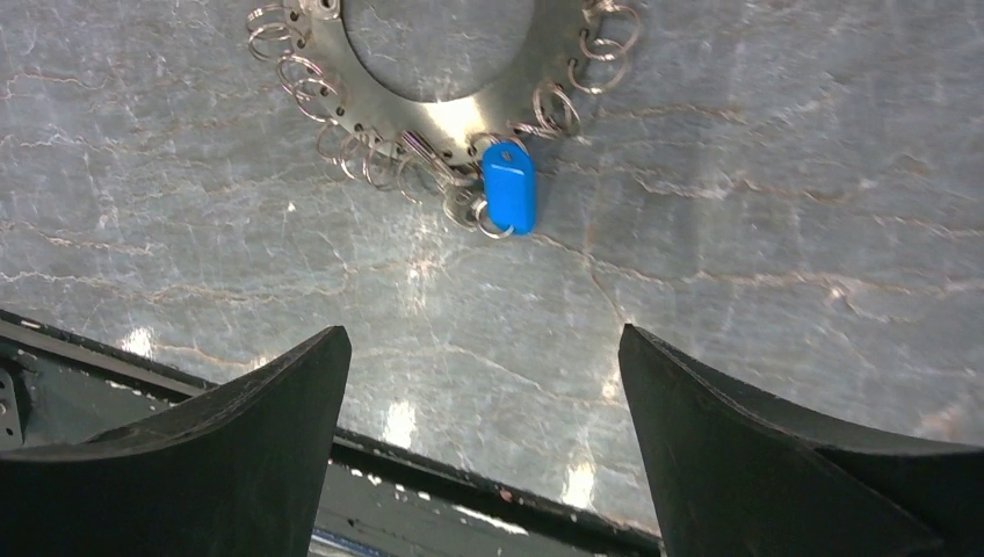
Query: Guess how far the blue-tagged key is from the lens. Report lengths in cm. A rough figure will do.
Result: 20
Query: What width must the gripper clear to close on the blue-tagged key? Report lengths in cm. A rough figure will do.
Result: 2
